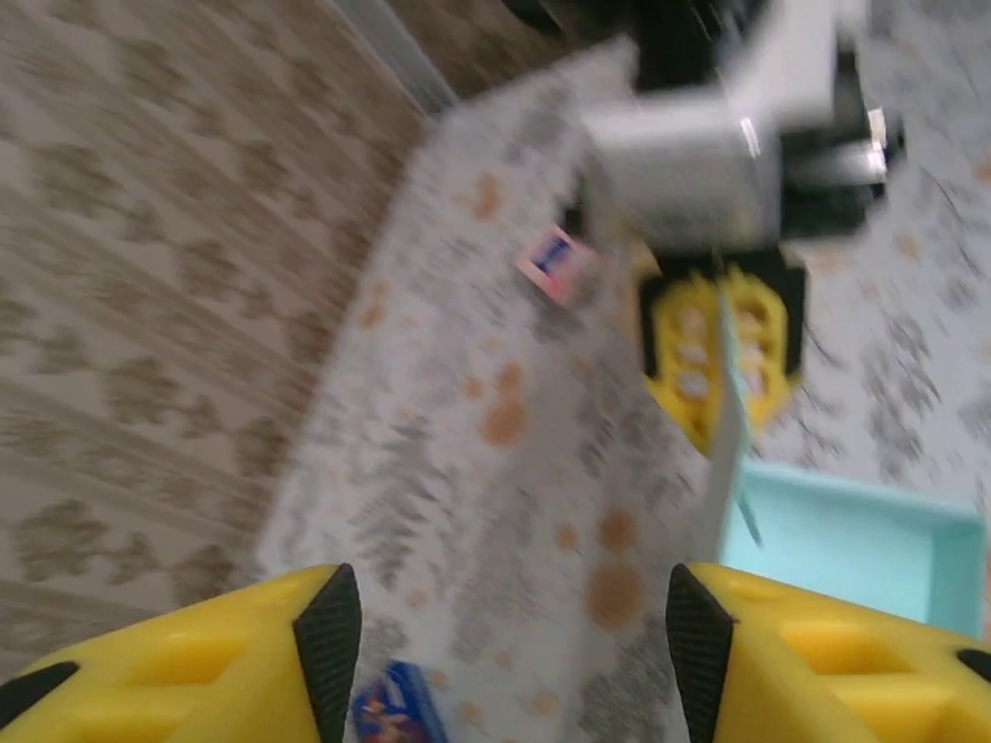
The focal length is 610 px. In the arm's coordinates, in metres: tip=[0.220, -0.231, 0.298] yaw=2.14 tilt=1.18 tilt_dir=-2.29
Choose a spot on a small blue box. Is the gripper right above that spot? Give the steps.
Small blue box: at (394, 711)
Spot straight below the gripper: (847, 740)
Error right in the image ~ -0.259 m
Error up in the image ~ 0.027 m
Image right, in the arm's axes = (cos(yaw), sin(yaw)) = (cos(2.14), sin(2.14)) = (-0.539, 0.842)
Image up, in the arm's axes = (-sin(yaw), cos(yaw)) = (-0.842, -0.539)
Move = error right * image right + error up * image up = -0.259 * (-0.539, 0.842) + 0.027 * (-0.842, -0.539) = (0.117, -0.233) m
New position = tip + move = (0.220, -0.231) + (0.117, -0.233) = (0.337, -0.464) m
Distance to move = sqrt(0.117**2 + (-0.233)**2) = 0.261 m
Lined up (within 0.02 m)? 0.261 >= 0.02, so no
